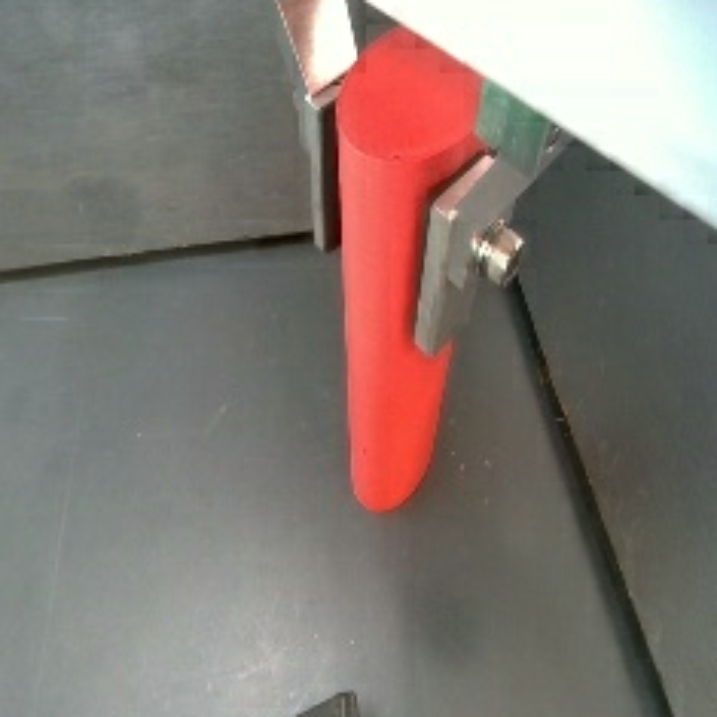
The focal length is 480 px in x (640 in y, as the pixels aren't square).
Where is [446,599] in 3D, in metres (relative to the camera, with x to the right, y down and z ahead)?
(0.039, 0.080, 0.210)

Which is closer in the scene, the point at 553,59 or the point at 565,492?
the point at 553,59

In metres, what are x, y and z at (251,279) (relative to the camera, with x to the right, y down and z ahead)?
(-0.066, -0.037, 0.297)

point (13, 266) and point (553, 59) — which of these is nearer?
point (553, 59)

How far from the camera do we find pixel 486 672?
0.643 ft

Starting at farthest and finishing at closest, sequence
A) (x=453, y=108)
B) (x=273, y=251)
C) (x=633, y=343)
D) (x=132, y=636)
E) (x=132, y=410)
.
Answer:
(x=273, y=251) > (x=132, y=410) > (x=633, y=343) > (x=132, y=636) > (x=453, y=108)

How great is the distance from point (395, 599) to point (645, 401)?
131mm

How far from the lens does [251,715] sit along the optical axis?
190mm

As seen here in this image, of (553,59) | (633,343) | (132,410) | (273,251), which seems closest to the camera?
(553,59)

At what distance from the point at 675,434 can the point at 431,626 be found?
121 millimetres

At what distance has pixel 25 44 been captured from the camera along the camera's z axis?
272 mm

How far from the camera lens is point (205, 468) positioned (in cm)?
23.9

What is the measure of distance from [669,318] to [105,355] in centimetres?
29.2

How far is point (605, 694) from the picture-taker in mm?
192

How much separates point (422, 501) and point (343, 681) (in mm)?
70

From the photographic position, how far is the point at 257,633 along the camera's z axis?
0.204m

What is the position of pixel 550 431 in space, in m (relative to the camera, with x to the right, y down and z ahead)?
(0.099, 0.028, 0.247)

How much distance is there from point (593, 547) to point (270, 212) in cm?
22.7

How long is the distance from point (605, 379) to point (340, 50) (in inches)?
6.77

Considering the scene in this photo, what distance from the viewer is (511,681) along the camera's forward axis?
7.65 inches

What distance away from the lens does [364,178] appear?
118mm

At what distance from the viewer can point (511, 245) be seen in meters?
0.113

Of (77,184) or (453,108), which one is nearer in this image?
(453,108)
